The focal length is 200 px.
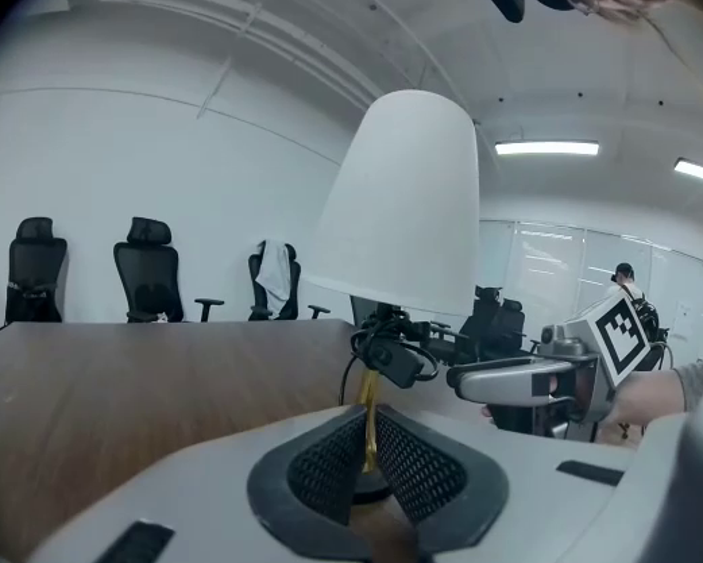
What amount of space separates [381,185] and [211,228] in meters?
1.809

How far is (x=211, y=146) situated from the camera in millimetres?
1375

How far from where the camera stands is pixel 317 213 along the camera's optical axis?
6.774 feet

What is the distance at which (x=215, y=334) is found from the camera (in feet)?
1.688

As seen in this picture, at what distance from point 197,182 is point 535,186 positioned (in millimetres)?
4167

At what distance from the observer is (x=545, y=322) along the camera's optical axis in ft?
6.884

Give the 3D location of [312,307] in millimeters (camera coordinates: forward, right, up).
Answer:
(1832, -356, -229)

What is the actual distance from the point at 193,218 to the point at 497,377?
193.8 cm

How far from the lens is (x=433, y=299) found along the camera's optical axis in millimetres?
115

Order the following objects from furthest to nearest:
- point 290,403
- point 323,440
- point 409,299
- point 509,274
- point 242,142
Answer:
point 509,274
point 242,142
point 290,403
point 409,299
point 323,440

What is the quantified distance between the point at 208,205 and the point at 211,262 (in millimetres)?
449

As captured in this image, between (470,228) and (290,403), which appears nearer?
(470,228)

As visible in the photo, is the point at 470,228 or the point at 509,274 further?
the point at 509,274

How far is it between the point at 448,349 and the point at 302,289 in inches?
61.47

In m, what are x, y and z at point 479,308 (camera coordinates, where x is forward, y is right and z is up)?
(1.816, 1.292, -0.254)

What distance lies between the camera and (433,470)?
0.055 m

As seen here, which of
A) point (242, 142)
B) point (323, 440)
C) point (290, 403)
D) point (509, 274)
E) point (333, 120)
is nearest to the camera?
point (323, 440)

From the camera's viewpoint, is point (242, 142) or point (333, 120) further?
point (333, 120)

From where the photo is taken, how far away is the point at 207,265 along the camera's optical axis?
4.905 ft

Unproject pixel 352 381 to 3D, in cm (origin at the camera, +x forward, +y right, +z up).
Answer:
(40.6, 0.0, -21.4)

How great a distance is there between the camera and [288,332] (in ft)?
2.114

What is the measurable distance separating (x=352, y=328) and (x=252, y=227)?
4.543ft

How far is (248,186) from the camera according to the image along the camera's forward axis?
162.5cm
